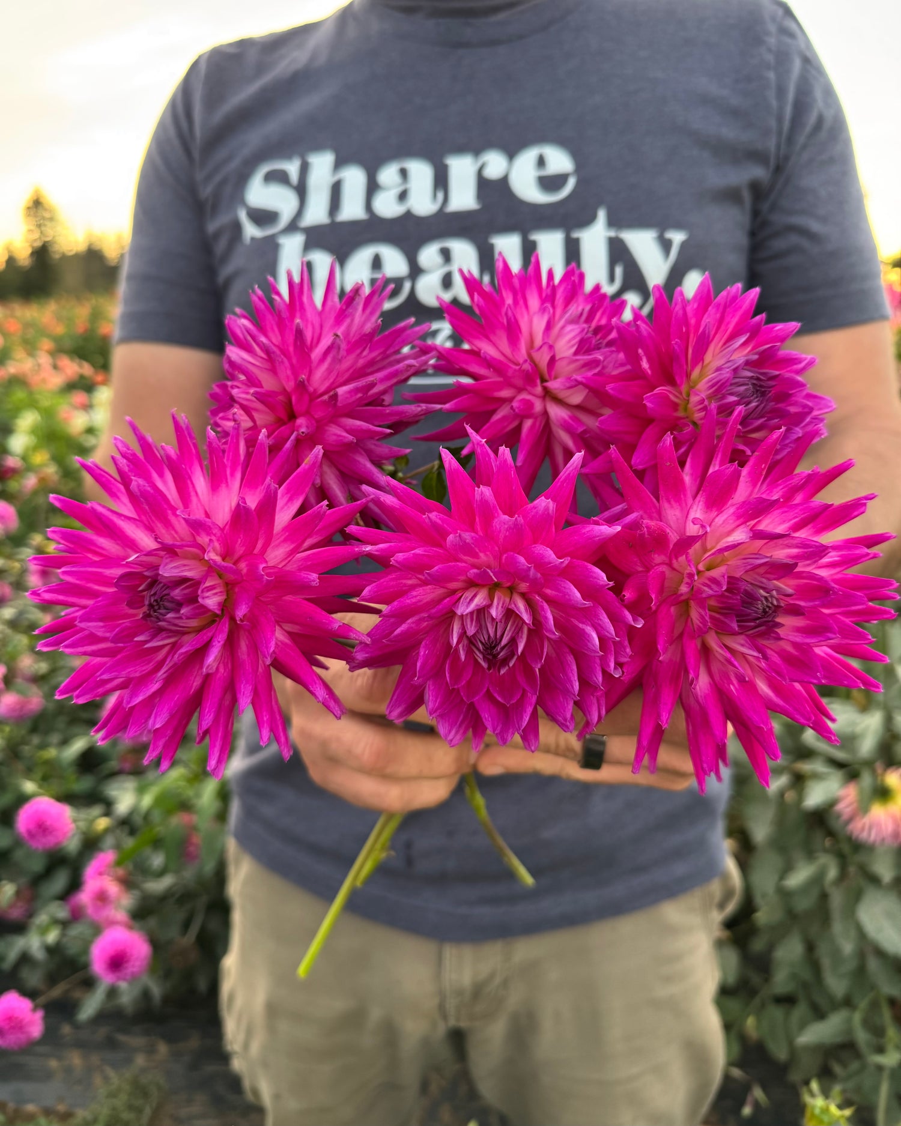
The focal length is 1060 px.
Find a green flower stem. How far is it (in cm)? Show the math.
Position in the image: (346, 891)
Opposite edges: (298, 976), (390, 813)
Size in pixels = √((390 − 298)² + (976 − 813)²) = 187 px
Real size ≈ 9.5 cm
Depth = focal length × real size / size in pixels = 1060 × 9.5 / 187 = 53.9 cm
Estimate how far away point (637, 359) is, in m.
0.409
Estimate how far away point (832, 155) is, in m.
0.766
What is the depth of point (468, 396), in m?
0.439
